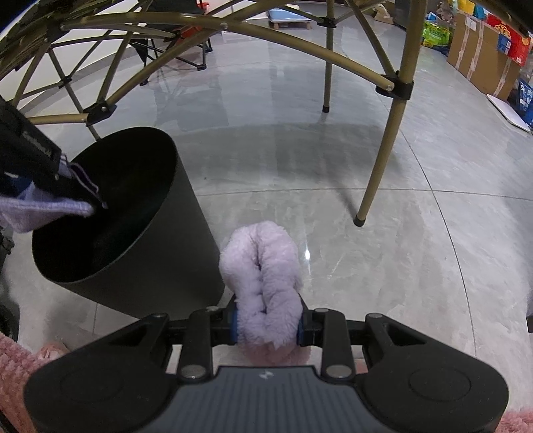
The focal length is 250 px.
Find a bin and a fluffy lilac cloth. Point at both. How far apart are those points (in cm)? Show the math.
Bin: at (159, 233), depth ≈ 20.5 cm
Fluffy lilac cloth: at (263, 282), depth ≈ 12.0 cm
Difference across the image ≈ 9.7 cm
Depth difference = 20.5 − 12.0 = 8.5 cm
Straight-line distance = √(difference across the image² + depth difference²) = √(9.7² + 8.5²) = 12.9 cm
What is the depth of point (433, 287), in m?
0.42
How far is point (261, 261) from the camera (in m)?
0.13
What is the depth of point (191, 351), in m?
0.07
